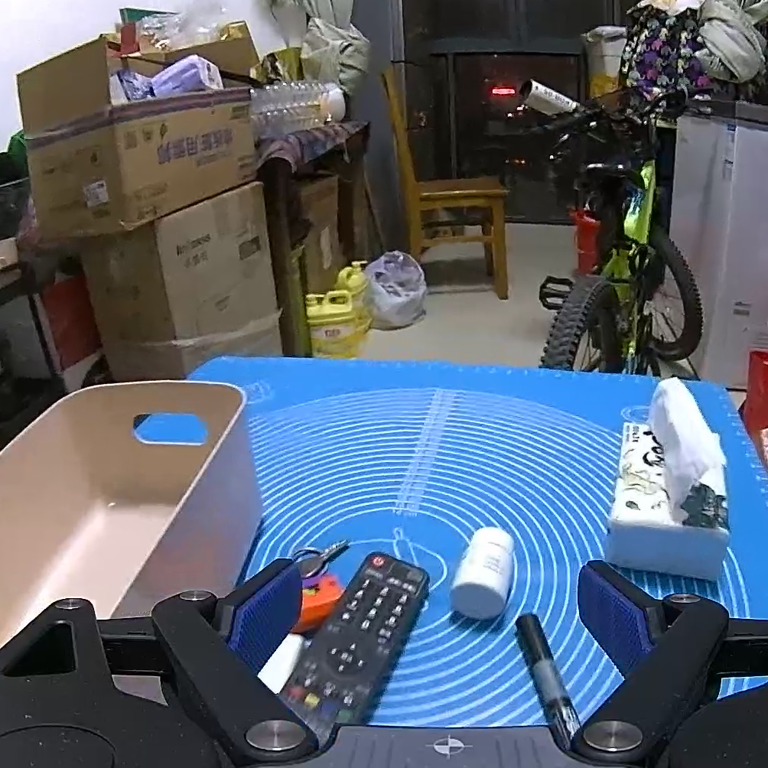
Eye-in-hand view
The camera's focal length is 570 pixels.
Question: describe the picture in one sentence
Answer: A two-jawed gripper faces a blue-matted table with a remote, a white bottle, a tissue pack and a pale bin, in a cluttered room with cardboard boxes, a chair and a bike.

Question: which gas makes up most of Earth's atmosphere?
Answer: Nitrogen

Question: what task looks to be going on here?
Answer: It looks like small items on the table are to be picked up, probably to go in the bin.

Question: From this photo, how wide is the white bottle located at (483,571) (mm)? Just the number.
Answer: 40

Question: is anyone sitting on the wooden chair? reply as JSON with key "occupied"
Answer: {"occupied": false}

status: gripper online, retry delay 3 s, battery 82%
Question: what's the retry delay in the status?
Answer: The retry delay is 3 s.

